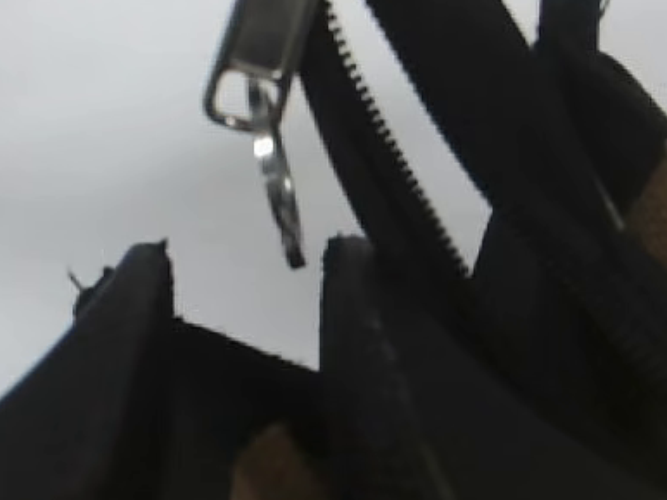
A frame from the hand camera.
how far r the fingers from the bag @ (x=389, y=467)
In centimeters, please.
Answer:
4.4 centimeters
